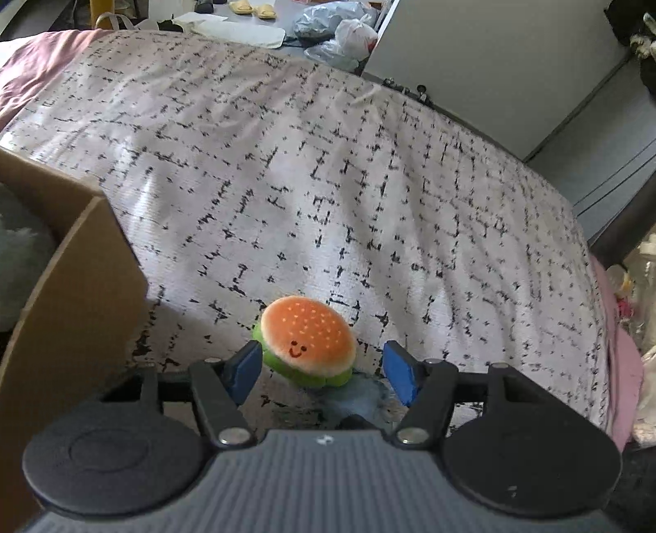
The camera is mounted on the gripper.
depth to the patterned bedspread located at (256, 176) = 23.7 centimeters
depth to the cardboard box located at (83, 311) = 9.5 centimeters
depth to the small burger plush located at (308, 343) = 16.2 centimeters
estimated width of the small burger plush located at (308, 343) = 5.9 centimeters
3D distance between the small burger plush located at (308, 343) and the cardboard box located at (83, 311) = 11.4 centimeters
